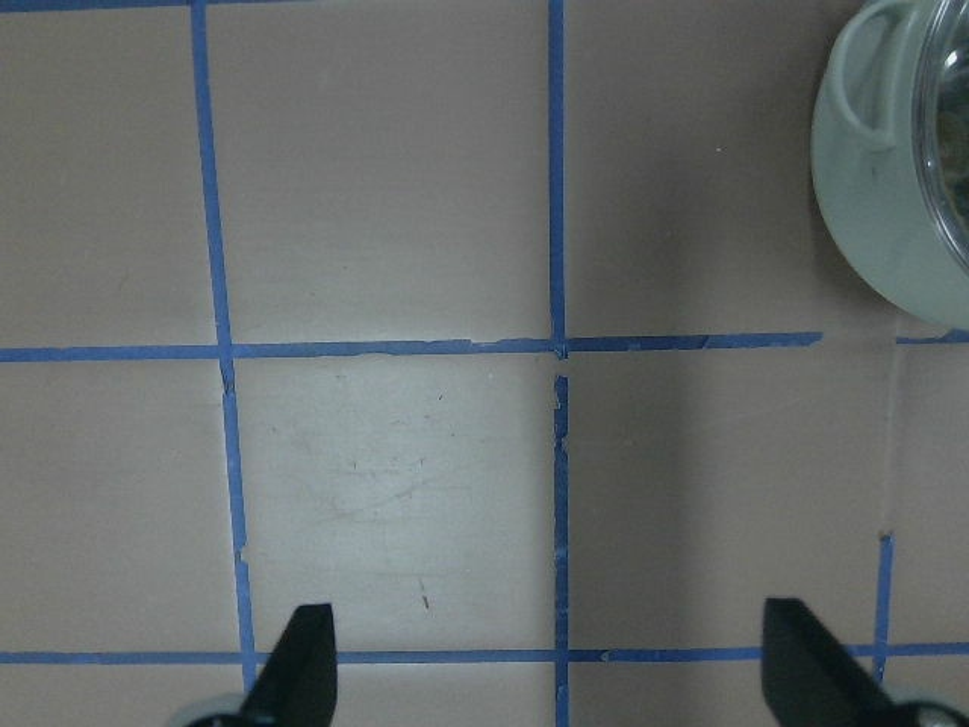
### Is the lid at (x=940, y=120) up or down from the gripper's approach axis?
up

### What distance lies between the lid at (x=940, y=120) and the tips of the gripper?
35.6cm

